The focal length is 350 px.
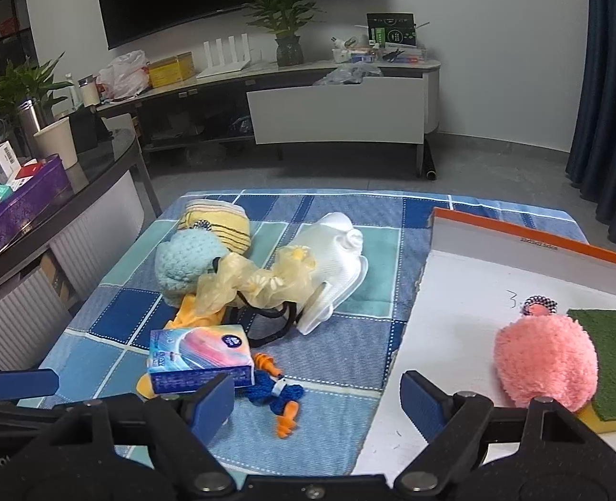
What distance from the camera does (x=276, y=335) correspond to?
0.274m

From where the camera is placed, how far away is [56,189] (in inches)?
19.56

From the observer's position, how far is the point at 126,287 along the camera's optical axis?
0.361m

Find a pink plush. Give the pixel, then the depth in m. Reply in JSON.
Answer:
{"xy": [547, 360], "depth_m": 0.167}

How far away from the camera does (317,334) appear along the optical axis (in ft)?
0.925

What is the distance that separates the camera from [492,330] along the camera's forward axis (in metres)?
0.257

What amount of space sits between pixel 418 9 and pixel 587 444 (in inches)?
63.19

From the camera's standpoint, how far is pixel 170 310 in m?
0.325

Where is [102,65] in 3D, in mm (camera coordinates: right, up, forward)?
(-1165, 1100, 1589)

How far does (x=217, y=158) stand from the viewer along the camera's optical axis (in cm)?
162.1

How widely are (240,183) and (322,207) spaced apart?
106.3 centimetres

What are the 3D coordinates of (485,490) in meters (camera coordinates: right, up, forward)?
(0.031, -0.040, 0.044)

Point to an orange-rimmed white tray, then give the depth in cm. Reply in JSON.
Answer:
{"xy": [456, 302], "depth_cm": 28.7}

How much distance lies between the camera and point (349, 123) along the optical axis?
45.41 inches

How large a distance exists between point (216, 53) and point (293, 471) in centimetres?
171.3

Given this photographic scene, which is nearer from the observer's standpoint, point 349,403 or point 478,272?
point 349,403

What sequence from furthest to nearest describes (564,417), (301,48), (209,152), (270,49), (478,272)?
(209,152) > (270,49) > (301,48) > (478,272) > (564,417)

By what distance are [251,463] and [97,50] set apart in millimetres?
2198

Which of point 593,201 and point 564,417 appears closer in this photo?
point 564,417
